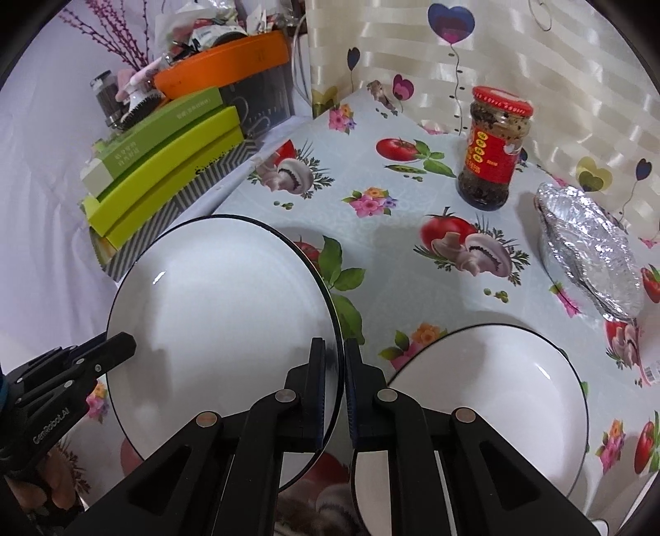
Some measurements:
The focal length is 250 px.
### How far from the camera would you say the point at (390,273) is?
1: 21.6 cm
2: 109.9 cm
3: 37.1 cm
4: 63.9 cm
1: 21.6 cm

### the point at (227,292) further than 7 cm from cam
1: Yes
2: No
1: Yes

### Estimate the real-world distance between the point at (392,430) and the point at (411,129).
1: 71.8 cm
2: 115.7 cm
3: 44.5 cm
3: 44.5 cm

